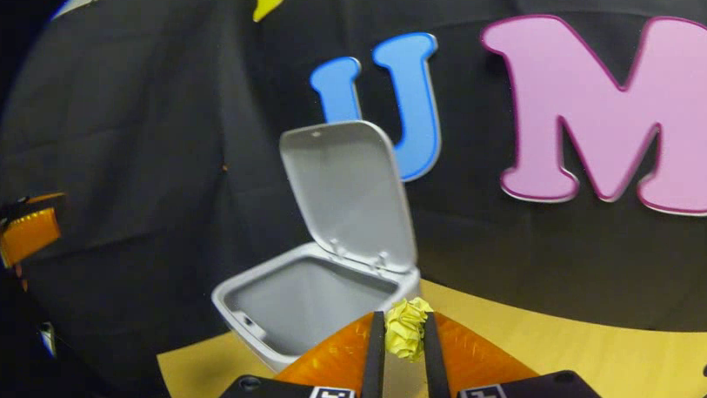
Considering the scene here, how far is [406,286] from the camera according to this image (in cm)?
28.2

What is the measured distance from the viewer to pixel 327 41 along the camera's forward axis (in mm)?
500

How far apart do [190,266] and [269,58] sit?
2.833 ft

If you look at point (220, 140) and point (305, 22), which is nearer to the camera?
point (305, 22)

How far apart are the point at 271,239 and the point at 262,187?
196mm

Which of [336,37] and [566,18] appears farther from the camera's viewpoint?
[336,37]

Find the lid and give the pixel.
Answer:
(349, 193)

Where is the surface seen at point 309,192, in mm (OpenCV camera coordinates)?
(-60, -10, 370)

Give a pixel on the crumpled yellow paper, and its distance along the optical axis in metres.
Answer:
[405,332], 0.121 metres

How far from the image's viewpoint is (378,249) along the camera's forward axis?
12.95 inches

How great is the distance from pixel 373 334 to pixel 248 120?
87.5 centimetres

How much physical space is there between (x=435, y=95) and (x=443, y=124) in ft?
0.19

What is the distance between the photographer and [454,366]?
0.08m

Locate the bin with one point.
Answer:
[243, 311]

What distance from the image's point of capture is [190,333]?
858 mm

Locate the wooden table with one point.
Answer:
[583,373]

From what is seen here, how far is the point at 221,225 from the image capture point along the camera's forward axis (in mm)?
938

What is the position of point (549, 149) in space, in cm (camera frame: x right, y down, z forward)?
(26.1, -7.7, 30.4)

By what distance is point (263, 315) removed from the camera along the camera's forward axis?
37.4cm

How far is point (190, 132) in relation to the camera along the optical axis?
0.78 m

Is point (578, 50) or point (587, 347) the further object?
point (587, 347)
